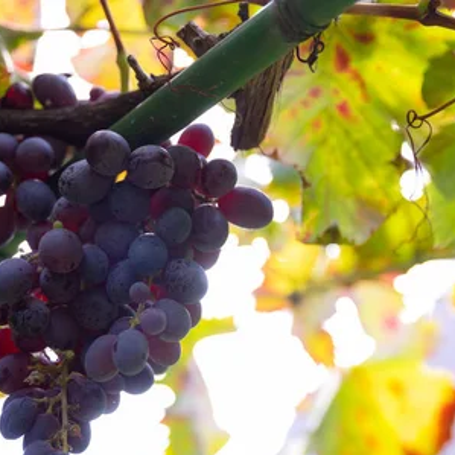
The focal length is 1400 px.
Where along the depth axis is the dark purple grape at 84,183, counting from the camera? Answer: 549 millimeters.
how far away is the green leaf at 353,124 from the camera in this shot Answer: 692 millimeters.
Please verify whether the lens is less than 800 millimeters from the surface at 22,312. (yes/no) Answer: Yes.
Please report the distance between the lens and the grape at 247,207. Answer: 570 millimeters.
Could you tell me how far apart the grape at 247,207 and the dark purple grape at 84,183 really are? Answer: 68 millimeters.
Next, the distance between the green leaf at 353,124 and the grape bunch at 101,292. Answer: 201 millimeters.
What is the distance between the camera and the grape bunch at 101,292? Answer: 551 millimeters.
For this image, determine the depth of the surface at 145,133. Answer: 575 millimeters.
